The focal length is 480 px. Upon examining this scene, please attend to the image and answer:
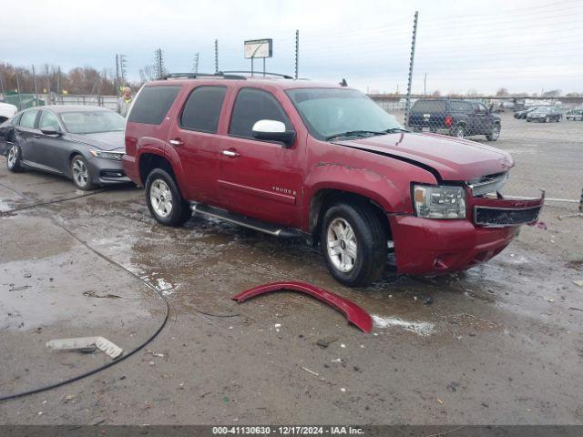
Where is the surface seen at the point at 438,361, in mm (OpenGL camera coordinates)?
(1036, -1010, -3389)

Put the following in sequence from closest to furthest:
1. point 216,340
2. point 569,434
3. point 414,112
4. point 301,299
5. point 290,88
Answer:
1. point 569,434
2. point 216,340
3. point 301,299
4. point 290,88
5. point 414,112

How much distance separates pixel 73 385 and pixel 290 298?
6.30 feet

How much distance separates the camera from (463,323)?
156 inches

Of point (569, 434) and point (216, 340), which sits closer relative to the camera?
point (569, 434)

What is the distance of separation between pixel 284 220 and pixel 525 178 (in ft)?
24.7

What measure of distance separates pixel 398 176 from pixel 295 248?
2.17 m

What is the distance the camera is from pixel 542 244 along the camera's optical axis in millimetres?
6023

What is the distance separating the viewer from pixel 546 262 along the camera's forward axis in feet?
17.8

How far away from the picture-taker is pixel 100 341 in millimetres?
3535

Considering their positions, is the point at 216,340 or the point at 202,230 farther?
the point at 202,230

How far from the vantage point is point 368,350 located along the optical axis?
350cm

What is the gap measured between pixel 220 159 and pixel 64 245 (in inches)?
87.7

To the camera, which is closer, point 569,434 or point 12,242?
point 569,434

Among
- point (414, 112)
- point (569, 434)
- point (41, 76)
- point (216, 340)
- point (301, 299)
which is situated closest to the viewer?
point (569, 434)

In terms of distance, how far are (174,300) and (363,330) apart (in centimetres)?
170

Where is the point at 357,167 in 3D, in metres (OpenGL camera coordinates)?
(0.58, 0.45, -4.25)

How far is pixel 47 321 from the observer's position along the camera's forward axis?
3869 millimetres

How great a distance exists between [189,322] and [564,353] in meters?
2.85

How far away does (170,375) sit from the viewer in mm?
3166

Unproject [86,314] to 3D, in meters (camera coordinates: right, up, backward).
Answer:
(-1.71, -0.80, -4.00)

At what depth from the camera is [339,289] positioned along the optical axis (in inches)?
179

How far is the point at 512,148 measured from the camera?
1722 centimetres
